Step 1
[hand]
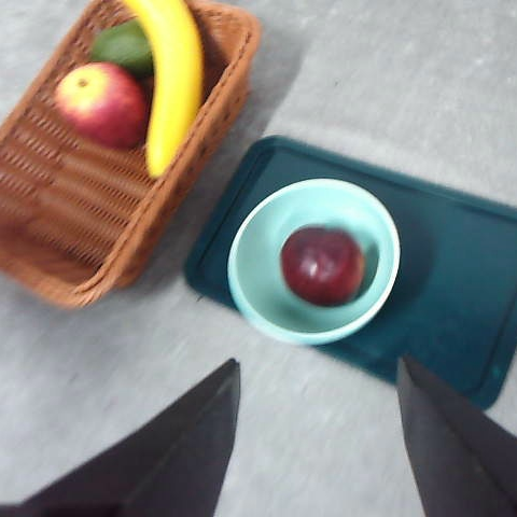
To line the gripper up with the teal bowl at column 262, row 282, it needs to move 1.6 inches left.
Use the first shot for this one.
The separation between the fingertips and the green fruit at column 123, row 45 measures 16.6 inches.
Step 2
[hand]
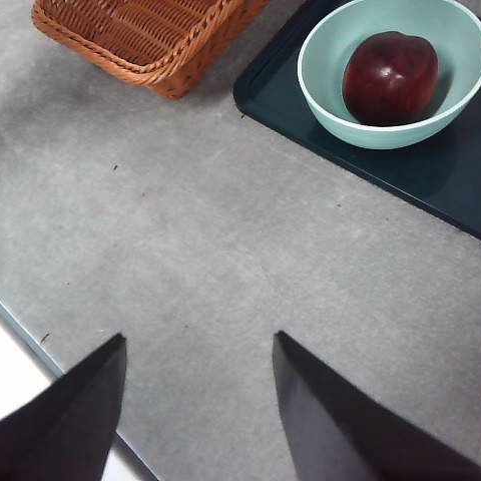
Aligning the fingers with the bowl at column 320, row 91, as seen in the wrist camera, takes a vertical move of 2.1 inches up.
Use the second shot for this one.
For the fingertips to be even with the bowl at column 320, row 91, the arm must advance 10.1 inches.
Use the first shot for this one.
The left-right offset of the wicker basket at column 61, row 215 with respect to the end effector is 9.4 inches left.
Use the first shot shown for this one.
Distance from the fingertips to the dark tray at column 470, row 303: 10.2 inches.
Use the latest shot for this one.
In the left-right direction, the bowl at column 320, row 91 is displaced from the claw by 3.6 inches right.
